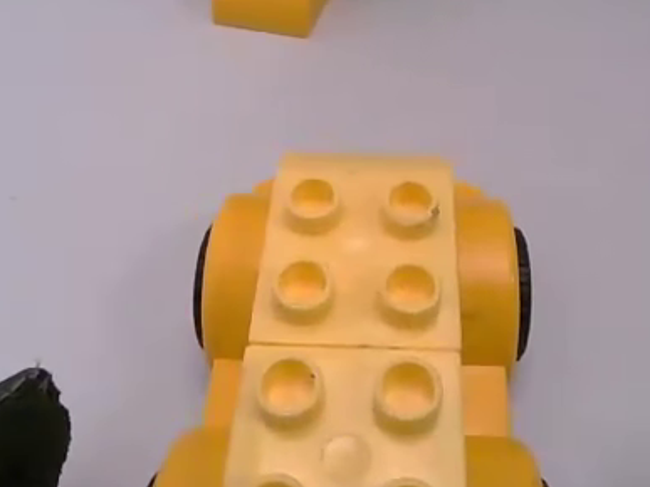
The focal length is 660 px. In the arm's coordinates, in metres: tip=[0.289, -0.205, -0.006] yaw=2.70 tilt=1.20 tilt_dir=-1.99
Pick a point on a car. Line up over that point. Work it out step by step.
Car: pixel (346, 267)
Going straight down, the gripper lands at: (377, 410)
Offset right in the picture ≈ -0.004 m
Offset up in the picture ≈ 0.020 m
Picture right, in the arm's axes = (cos(yaw), sin(yaw)) = (cos(2.70), sin(2.70)) = (-0.904, 0.427)
Picture up, in the arm's axes = (-sin(yaw), cos(yaw)) = (-0.427, -0.904)
Move = offset right × picture right + offset up × picture up = -0.004 × (-0.904, 0.427) + 0.020 × (-0.427, -0.904) = (-0.005, -0.020) m
New position = tip + move = (0.289, -0.205) + (-0.005, -0.020) = (0.284, -0.225) m
Distance to move = √((-0.005)² + (-0.020)²) = 0.021 m
Lined up already (within 0.02 m)? 0.021 ≥ 0.02, so no
